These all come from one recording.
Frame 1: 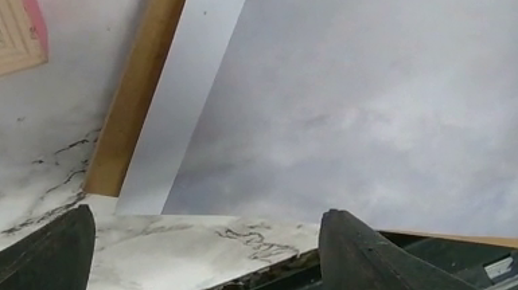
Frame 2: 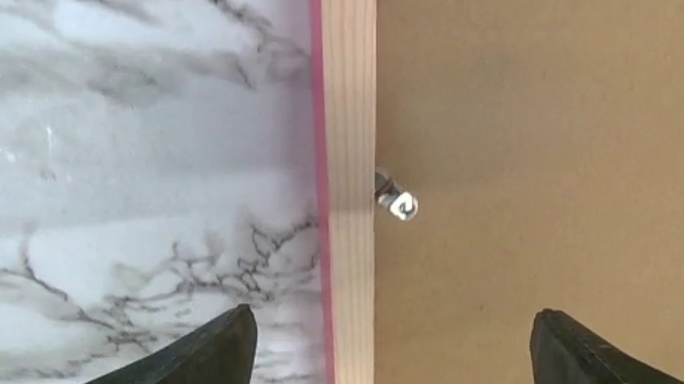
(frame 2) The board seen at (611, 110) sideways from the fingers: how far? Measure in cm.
7.3 right
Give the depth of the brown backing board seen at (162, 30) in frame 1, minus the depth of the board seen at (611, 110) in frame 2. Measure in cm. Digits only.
-6.4
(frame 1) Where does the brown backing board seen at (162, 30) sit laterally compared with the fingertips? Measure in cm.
1.2 left
